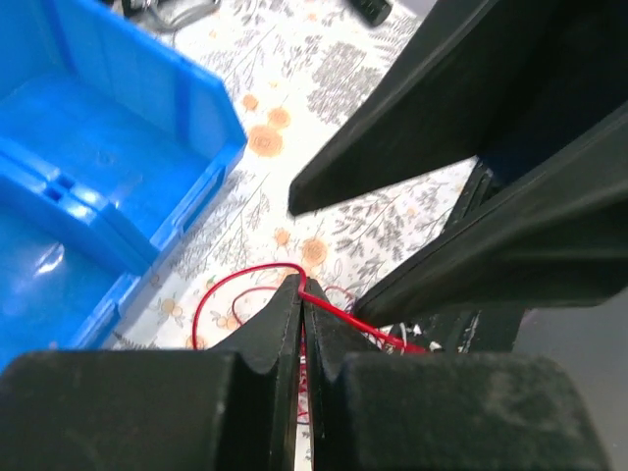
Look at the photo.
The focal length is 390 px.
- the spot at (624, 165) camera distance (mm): 72
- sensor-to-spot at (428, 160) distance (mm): 135
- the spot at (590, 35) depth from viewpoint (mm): 103
